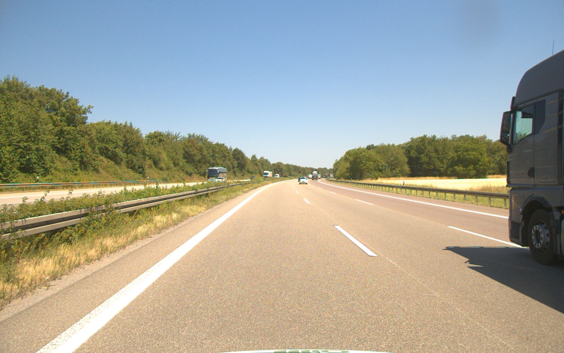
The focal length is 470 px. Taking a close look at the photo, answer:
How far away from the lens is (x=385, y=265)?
27.1 feet

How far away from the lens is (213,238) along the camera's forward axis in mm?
11750

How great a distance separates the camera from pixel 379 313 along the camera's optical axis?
5355 millimetres

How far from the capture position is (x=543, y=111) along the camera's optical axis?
8931 mm

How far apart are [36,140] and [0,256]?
5399 centimetres

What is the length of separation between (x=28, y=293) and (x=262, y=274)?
3276 mm

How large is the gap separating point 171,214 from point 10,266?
990cm

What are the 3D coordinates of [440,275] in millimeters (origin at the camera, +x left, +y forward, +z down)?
(-2505, 7724, 1574)

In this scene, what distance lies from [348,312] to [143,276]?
3.38 m

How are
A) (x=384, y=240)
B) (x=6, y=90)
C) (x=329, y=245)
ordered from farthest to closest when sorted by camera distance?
(x=6, y=90) → (x=384, y=240) → (x=329, y=245)

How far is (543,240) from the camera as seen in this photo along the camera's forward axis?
8934 mm

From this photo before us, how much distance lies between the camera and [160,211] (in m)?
17.5

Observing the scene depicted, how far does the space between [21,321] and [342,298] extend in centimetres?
362

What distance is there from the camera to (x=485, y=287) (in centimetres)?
668

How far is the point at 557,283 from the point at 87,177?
66596mm

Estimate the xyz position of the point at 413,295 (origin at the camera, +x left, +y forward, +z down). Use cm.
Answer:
(-164, 614, 151)

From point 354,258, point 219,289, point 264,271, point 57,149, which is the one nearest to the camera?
point 219,289

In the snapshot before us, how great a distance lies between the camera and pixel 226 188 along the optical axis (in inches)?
1650

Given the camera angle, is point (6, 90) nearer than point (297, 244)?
No

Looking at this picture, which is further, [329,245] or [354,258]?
[329,245]

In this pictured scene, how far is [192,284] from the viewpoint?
6.66m

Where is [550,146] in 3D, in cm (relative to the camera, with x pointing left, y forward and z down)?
(-480, 862, -47)

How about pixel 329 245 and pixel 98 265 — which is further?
pixel 329 245
